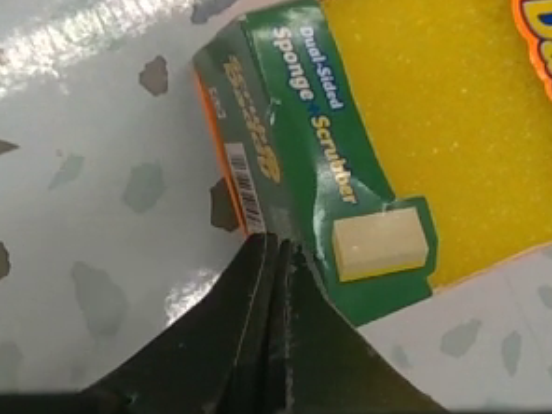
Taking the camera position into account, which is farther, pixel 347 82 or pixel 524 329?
pixel 524 329

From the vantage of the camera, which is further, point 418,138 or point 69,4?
point 69,4

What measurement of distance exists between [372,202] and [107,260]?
0.08 m

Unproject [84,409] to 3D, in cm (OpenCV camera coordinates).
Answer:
(-0.9, 1.0, 3.6)

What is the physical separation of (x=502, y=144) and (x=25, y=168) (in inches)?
4.81

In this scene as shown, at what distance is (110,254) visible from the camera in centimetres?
20.3

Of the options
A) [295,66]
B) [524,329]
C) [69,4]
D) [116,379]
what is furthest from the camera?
[524,329]

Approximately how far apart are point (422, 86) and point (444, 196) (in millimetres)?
24

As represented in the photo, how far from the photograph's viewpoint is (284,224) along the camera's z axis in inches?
6.37

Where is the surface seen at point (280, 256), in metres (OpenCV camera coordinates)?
(0.001, 0.009, 0.132)

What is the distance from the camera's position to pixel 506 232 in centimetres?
16.3

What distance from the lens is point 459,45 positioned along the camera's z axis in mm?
157

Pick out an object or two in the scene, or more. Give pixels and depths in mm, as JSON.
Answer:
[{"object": "pack", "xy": [455, 127], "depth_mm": 157}]

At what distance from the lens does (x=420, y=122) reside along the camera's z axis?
0.15 m

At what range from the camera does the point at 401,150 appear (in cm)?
15.4

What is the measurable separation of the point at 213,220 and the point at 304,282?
97 mm

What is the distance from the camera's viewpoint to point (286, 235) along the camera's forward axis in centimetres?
16.3

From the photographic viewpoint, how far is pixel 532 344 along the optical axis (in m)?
0.25
